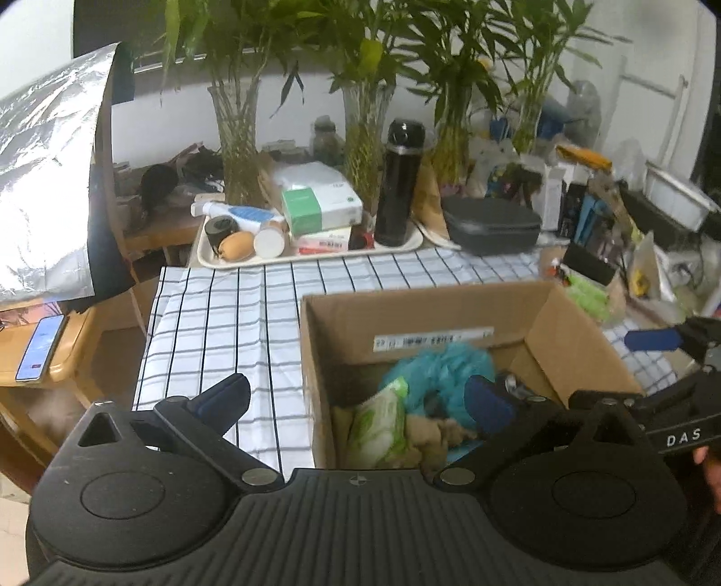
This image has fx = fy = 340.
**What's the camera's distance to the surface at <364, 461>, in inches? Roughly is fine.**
9 in

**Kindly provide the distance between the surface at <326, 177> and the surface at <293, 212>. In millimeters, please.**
160 mm

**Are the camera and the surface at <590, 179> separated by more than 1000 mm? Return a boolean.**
false

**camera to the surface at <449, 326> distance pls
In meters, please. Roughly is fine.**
0.31 m

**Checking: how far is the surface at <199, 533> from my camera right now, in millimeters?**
42 mm

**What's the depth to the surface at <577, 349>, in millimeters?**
279 mm

